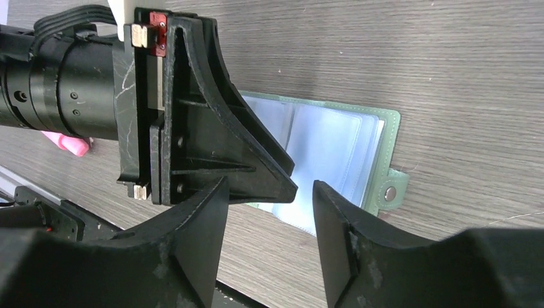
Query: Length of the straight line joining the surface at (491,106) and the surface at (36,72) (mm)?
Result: That's roughly 263 mm.
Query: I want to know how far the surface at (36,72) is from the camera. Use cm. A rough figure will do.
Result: 14 cm or so.
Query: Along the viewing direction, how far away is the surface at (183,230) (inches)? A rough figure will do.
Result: 3 in from the camera.
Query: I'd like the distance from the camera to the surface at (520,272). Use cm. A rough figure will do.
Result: 3 cm, roughly.
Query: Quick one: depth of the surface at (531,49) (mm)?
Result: About 170 mm.
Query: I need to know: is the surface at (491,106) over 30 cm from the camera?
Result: No
